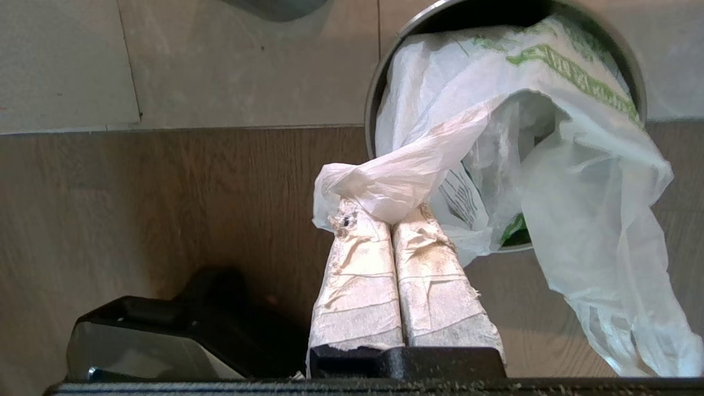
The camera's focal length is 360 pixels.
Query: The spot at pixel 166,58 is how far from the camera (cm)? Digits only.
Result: 71.3
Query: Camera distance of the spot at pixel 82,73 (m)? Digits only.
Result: 0.643
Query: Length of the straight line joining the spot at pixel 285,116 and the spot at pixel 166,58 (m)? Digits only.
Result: 0.281
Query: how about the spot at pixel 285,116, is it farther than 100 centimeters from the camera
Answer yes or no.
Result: no
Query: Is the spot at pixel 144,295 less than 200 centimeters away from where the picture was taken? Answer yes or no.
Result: yes
